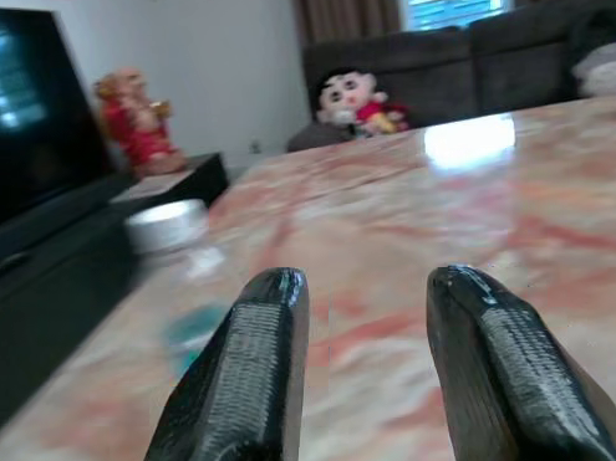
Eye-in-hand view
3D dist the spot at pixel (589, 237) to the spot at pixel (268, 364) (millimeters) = 428
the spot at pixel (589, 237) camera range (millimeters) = 415
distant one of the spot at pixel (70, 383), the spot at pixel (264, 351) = spot at pixel (70, 383)
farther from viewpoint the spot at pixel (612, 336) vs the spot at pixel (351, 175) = spot at pixel (351, 175)
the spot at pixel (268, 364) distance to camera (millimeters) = 63
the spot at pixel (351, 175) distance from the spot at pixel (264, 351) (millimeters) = 724
